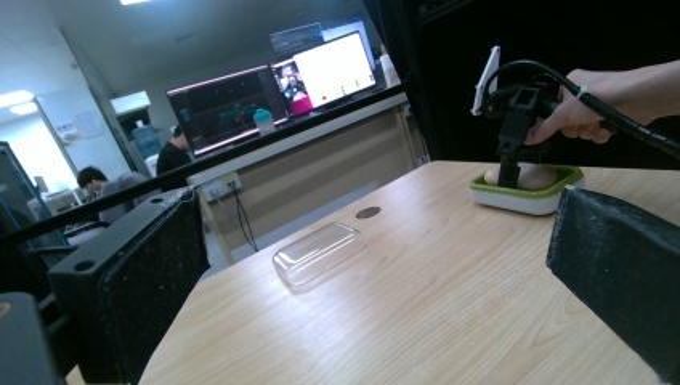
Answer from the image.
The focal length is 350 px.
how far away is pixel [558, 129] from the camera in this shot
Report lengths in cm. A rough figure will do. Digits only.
40
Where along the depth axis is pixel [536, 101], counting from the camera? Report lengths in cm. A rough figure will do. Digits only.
40
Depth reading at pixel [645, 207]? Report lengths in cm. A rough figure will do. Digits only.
39
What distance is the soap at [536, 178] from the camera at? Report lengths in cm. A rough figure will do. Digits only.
45
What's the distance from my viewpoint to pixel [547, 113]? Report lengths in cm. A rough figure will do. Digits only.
40
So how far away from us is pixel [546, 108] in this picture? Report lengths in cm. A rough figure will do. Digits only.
40
